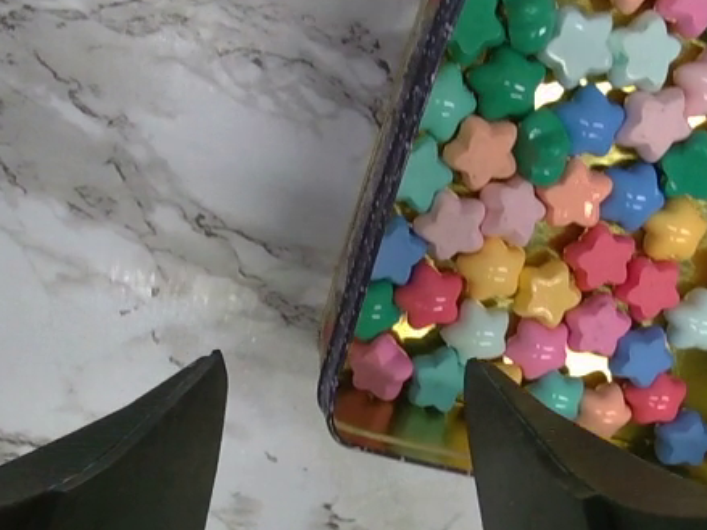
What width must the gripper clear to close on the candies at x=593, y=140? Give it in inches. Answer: roughly 0.7 inches
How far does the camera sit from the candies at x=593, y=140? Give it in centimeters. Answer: roughly 20.3 centimeters
